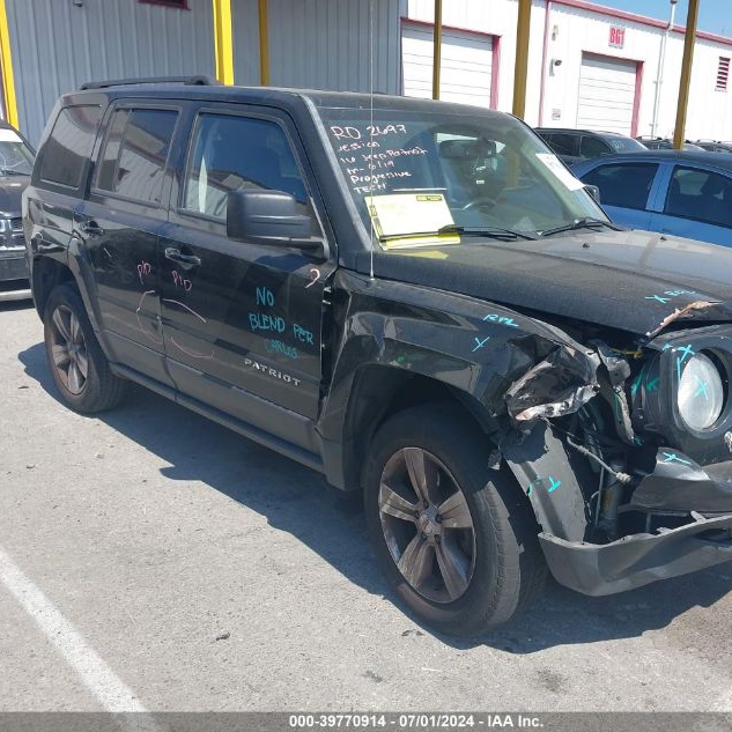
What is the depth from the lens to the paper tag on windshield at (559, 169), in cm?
439.1
